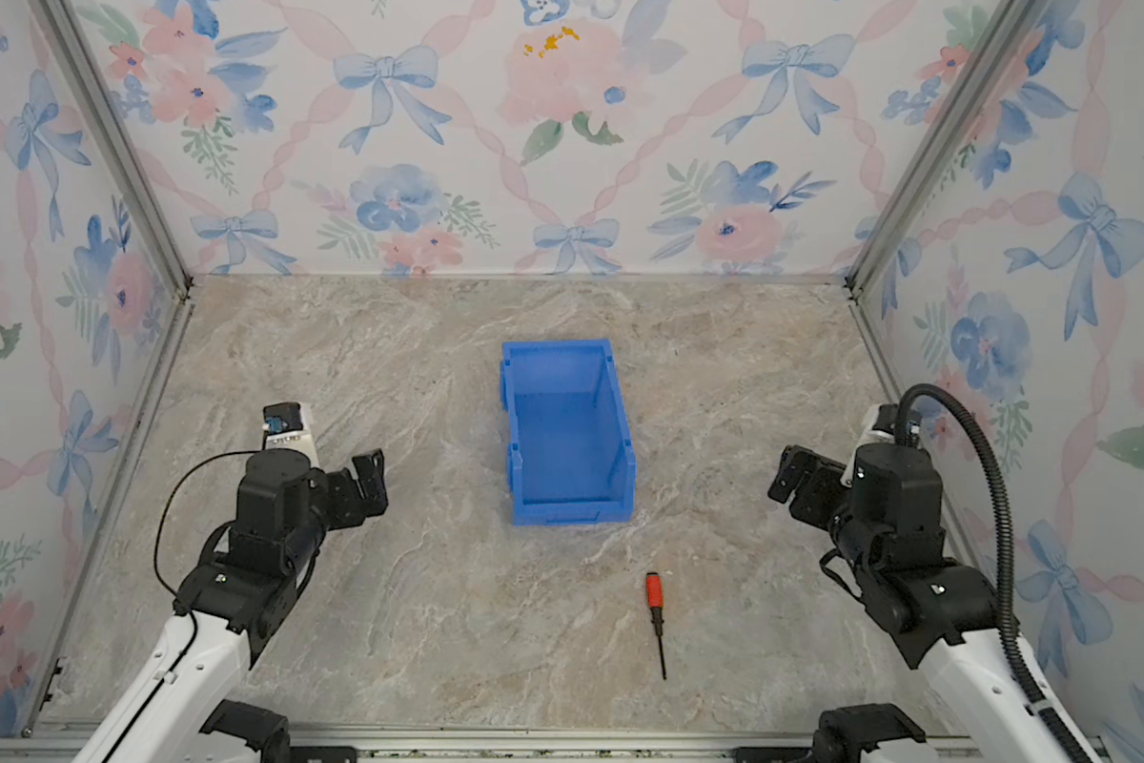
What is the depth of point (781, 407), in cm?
106.5
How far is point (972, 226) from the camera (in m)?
0.993
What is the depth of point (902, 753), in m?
0.631
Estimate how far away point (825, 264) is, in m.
1.247
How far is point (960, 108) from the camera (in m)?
0.971
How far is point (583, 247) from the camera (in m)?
1.219
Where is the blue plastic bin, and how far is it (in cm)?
(568, 440), 104.7 cm
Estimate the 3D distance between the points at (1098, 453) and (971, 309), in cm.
27.3
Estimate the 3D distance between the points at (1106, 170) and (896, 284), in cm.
40.0
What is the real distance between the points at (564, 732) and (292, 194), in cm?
84.7
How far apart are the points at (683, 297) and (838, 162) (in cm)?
30.7
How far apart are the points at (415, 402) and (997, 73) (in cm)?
90.0
